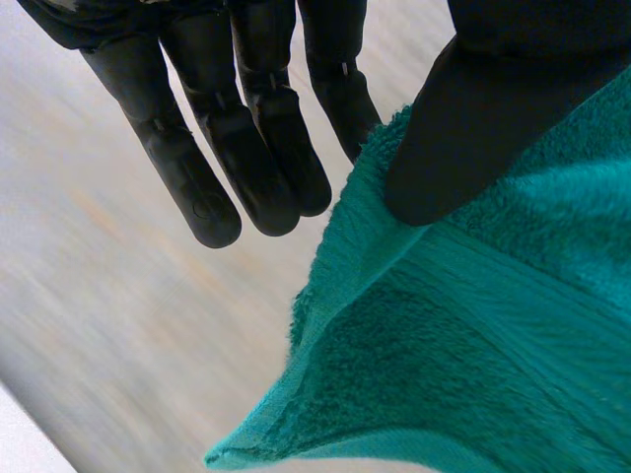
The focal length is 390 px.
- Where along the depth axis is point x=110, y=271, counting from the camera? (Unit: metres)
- 0.507 metres.
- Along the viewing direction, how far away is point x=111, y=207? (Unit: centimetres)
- 51.9 centimetres.
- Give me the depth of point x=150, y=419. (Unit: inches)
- 19.0 inches.
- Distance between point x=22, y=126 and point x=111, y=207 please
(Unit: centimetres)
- 17.3 centimetres.
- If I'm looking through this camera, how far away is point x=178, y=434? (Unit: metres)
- 0.481 metres.
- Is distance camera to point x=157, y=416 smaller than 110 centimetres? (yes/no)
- Yes.
